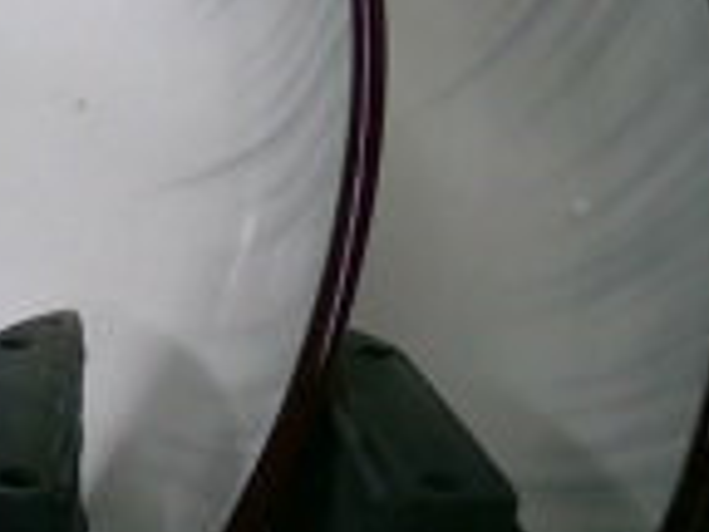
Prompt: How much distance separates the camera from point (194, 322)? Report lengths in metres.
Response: 0.111 m

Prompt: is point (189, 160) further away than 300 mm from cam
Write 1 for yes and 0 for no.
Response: 0

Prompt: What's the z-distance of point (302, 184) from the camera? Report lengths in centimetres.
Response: 11.3 cm

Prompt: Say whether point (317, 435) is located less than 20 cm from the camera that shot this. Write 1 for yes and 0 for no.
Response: 1

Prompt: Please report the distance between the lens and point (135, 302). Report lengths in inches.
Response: 4.6 in

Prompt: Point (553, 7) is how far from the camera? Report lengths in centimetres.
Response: 12.3 cm

